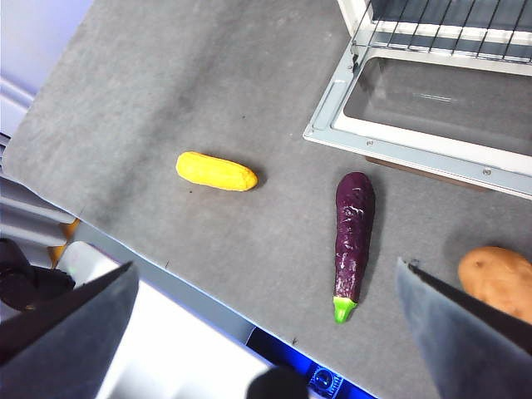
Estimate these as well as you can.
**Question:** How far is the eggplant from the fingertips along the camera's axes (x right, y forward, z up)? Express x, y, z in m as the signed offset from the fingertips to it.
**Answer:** 0.093, 0.285, 0.030

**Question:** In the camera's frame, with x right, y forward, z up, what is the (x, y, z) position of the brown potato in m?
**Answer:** 0.191, 0.325, -0.065

